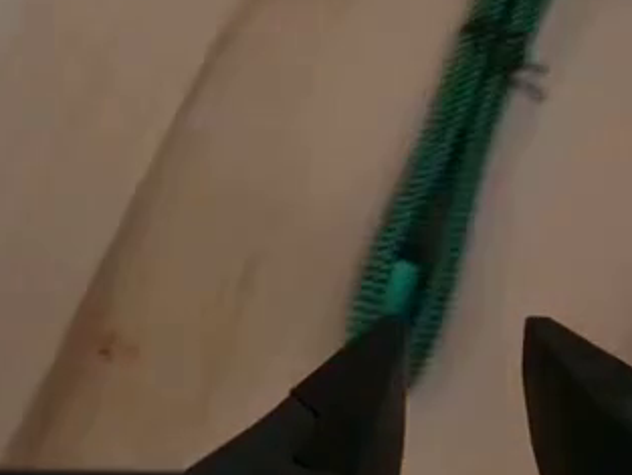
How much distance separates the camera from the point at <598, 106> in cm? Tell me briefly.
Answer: Somewhere near 16.5 cm.
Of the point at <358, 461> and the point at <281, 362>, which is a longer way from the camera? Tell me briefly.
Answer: The point at <281, 362>, by depth.
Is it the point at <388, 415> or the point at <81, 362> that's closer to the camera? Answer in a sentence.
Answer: The point at <388, 415> is closer.
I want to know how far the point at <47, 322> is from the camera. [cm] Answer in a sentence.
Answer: That's 15.8 cm.
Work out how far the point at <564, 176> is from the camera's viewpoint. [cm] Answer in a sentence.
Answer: The depth is 16.5 cm.
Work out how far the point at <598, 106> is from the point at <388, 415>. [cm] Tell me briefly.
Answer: Around 12.1 cm.
